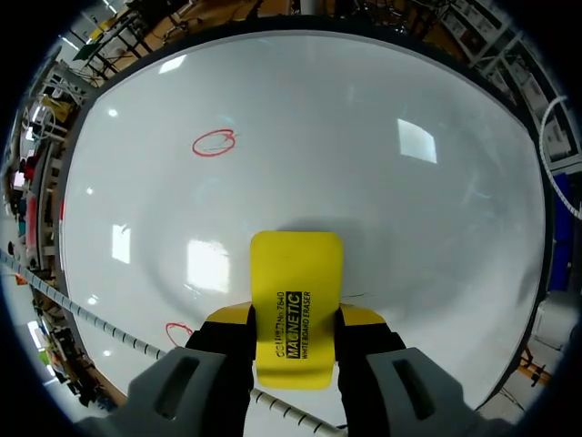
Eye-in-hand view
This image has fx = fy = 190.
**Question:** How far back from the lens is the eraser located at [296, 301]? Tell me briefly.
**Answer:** 9.1 cm from the camera.

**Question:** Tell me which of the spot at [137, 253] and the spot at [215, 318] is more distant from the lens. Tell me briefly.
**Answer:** The spot at [137, 253] lies farther out.

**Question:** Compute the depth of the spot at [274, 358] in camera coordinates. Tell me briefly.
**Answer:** Roughly 8.6 cm from the viewpoint.

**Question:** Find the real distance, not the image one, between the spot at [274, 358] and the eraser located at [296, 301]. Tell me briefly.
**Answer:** approx 3.7 cm

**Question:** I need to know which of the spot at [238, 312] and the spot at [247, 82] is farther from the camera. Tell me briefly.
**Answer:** The spot at [247, 82] is further away.

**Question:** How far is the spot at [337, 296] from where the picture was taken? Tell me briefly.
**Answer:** Roughly 9.2 cm from the viewpoint.

